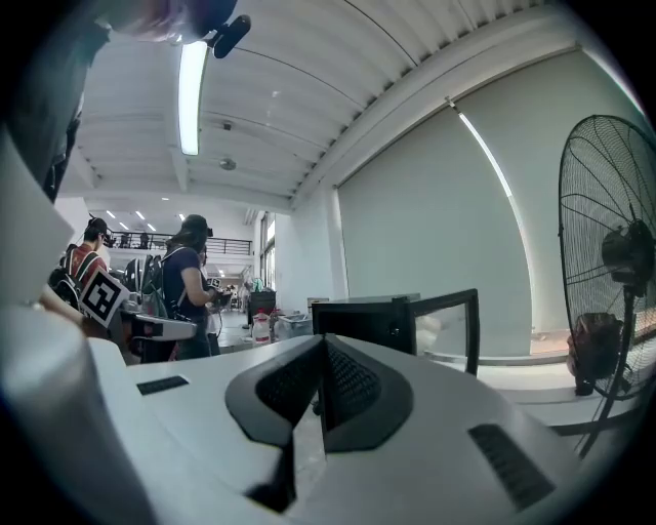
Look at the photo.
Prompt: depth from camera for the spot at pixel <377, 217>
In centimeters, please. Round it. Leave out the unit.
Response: 159

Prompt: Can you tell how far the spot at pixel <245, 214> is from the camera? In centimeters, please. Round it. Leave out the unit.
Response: 695

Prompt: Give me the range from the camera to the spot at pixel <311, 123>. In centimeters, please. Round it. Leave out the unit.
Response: 145

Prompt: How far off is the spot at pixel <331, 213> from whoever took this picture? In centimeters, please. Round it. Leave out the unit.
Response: 206

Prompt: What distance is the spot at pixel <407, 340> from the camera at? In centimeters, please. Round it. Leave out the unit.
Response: 36

